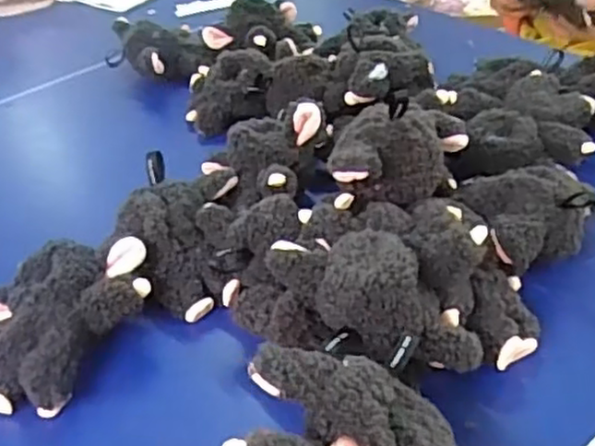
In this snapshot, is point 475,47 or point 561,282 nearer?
point 561,282

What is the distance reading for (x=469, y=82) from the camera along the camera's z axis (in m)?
0.678

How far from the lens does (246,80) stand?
71.8cm

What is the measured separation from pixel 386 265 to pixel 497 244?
113mm

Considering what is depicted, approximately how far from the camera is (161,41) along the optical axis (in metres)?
0.814

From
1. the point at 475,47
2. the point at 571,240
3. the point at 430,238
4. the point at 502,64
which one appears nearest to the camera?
the point at 430,238

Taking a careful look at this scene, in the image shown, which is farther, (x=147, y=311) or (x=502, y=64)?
(x=502, y=64)

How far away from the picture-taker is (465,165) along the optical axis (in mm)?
583

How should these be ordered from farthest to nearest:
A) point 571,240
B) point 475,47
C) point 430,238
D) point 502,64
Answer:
1. point 475,47
2. point 502,64
3. point 571,240
4. point 430,238

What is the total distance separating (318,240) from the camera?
18.10 inches

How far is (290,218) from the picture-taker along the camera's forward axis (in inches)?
19.17

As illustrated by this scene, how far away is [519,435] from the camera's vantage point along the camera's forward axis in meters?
0.417

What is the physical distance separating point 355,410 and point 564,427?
6.78 inches

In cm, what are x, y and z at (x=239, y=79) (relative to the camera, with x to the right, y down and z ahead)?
(-6.0, -14.9, 72.5)

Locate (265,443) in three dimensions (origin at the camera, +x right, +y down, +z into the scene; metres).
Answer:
(-0.014, 0.096, 0.302)

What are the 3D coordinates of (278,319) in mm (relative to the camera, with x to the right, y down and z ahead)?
(-12, 61, 443)

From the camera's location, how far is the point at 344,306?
404 millimetres

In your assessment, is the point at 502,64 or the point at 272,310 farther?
the point at 502,64

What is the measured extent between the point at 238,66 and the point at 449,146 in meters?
0.299

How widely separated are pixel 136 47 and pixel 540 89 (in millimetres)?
449

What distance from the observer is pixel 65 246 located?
20.15 inches

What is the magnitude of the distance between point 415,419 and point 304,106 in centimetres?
31.9

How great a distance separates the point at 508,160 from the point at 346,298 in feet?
0.814
